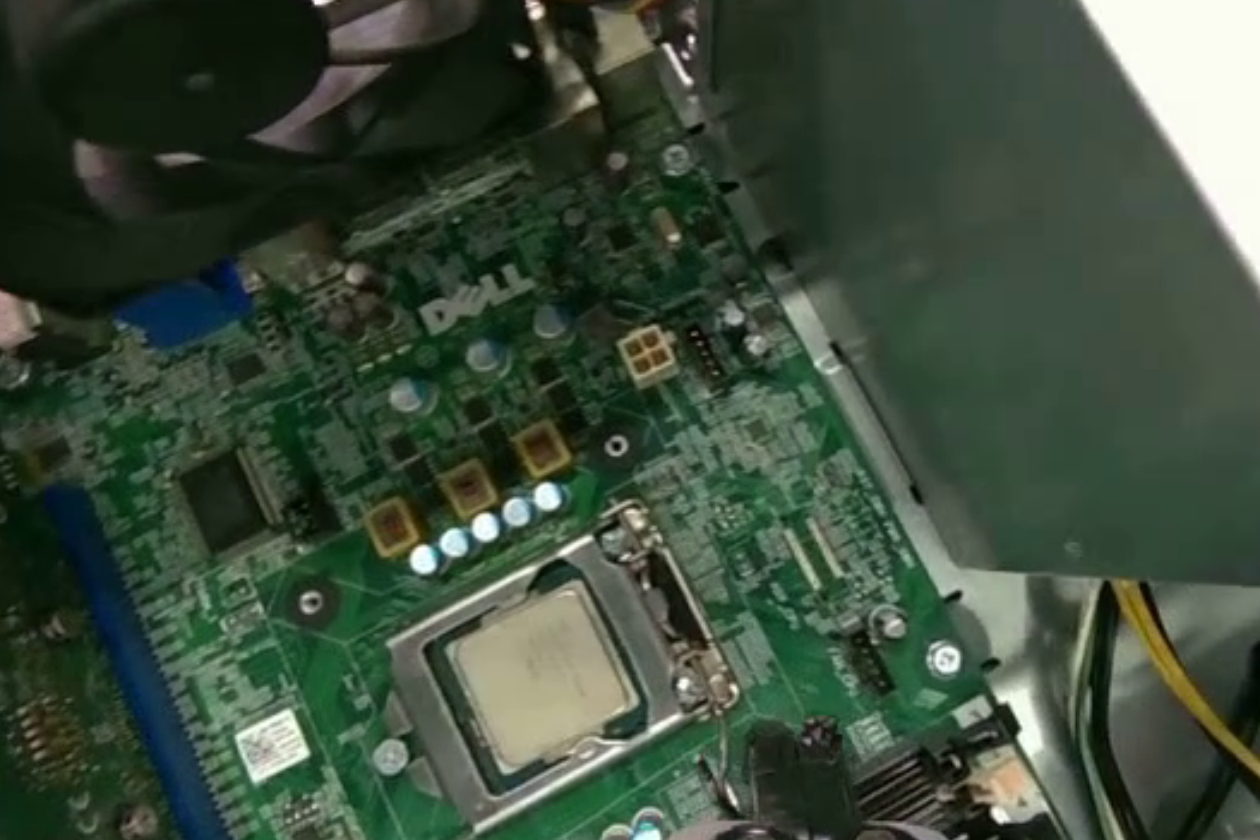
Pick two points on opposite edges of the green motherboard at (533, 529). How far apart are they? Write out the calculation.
Physical span ~ 15.9 cm
Endpoints: (179, 710), (822, 382)
Span in pixels = sqrt((822 - 179)**2 + (710 - 382)**2) = 722 px
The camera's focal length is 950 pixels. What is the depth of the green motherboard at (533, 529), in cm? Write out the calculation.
Depth = focal length * physical span / span in pixels = 950 * 15.9 / 722 = 20.9 cm
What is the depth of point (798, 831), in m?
0.110
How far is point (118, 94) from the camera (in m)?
0.125
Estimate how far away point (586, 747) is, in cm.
20.1
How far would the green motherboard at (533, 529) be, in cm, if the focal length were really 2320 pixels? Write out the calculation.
Depth = focal length * physical span / span in pixels = 2320 * 15.9 / 722 = 51.1 cm
